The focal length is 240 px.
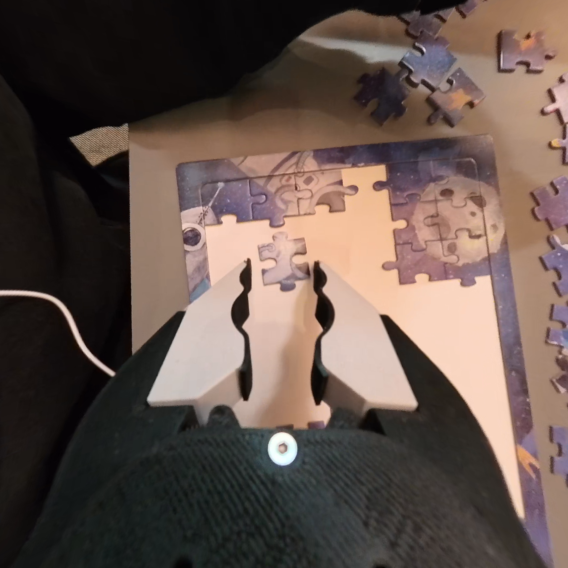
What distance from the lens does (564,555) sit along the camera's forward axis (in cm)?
15.9

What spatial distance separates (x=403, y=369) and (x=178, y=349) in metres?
0.070

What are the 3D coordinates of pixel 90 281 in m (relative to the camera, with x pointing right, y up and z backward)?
(-0.126, 0.002, -0.156)

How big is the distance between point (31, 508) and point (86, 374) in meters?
0.072

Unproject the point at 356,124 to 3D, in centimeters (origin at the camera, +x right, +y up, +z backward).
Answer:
(5.0, 11.0, -16.5)

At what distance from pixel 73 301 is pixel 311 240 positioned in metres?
0.154

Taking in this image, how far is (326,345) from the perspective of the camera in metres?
0.079

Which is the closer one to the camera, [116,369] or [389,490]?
[389,490]

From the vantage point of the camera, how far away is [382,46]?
0.546 ft

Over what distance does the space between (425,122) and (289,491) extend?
0.217m

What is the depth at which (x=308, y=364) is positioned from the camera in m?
0.158

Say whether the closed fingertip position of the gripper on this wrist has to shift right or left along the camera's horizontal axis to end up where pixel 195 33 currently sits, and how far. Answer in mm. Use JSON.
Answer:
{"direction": "left", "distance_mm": 45}

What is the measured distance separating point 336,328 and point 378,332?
15 mm

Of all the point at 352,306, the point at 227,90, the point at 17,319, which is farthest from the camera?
the point at 227,90

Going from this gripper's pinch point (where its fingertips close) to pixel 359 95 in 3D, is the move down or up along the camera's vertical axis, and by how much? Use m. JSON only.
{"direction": "up", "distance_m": 0.116}

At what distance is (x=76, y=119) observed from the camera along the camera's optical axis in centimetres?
16.1

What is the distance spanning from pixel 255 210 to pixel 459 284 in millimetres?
147

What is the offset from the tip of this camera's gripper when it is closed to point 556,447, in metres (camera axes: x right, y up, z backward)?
(0.185, -0.125, -0.009)

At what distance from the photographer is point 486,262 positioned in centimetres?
16.3

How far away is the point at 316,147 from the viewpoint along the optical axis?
163 mm

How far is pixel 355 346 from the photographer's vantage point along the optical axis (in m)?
0.078

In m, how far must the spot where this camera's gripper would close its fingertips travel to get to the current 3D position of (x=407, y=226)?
0.089

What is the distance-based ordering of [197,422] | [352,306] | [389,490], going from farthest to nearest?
[352,306] → [197,422] → [389,490]

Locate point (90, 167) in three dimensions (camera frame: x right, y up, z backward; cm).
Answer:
(-18.5, 11.1, -22.8)

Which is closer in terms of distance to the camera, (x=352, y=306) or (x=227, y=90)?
(x=352, y=306)

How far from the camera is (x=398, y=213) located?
0.535 feet

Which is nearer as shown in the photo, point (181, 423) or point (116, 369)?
point (181, 423)
